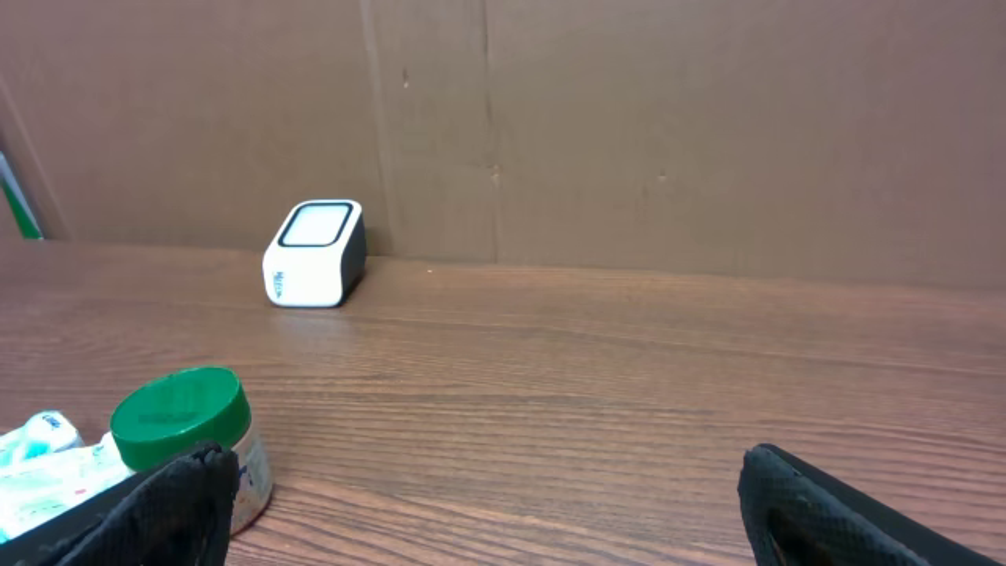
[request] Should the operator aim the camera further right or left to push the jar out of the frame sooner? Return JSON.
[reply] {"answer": "right"}
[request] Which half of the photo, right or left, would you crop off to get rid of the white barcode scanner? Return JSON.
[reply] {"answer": "left"}
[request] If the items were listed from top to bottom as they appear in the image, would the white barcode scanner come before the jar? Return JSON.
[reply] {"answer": "yes"}
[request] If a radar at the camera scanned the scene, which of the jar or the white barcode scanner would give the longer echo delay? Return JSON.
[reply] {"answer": "the white barcode scanner"}
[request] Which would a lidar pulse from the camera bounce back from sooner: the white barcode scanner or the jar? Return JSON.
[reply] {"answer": "the jar"}
